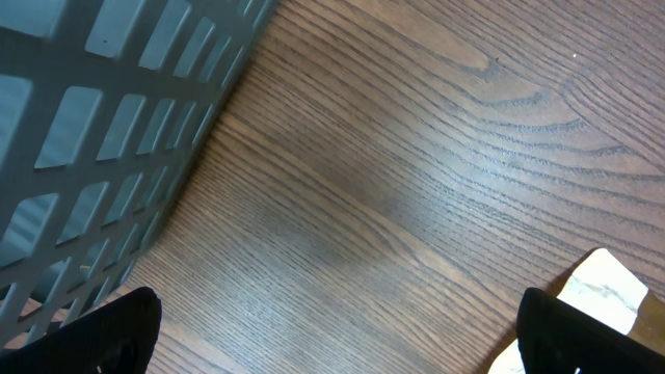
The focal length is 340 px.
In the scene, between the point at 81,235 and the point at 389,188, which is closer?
the point at 81,235

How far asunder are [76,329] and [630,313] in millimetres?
290

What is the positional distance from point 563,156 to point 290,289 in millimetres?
206

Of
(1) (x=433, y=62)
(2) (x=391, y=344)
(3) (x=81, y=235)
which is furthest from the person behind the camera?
(2) (x=391, y=344)

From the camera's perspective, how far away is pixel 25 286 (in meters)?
0.116

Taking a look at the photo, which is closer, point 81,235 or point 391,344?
point 81,235

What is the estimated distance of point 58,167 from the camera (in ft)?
0.331

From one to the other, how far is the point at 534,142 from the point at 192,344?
0.944ft

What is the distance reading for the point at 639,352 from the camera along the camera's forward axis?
6.4 cm

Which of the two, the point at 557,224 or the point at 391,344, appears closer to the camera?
the point at 557,224

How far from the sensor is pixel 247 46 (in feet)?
0.623

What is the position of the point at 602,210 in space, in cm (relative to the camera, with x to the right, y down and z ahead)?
(17.5, 1.5, 21.8)

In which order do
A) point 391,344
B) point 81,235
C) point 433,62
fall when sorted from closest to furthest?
point 81,235 → point 433,62 → point 391,344

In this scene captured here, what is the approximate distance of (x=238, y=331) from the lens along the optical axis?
256 mm

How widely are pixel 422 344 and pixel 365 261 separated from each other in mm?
74

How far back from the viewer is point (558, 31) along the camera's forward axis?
8.18 inches

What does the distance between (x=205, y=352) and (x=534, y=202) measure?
0.265m

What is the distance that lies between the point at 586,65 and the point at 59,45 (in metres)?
0.261

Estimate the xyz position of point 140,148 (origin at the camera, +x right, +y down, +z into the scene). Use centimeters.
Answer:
(-8.3, -1.7, 14.4)

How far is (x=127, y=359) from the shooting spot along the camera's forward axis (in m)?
0.084

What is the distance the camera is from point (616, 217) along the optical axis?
0.713 feet

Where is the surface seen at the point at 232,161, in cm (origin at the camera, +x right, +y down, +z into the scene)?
(-7.2, -1.9, 24.0)

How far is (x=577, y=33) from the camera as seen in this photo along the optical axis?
8.14 inches
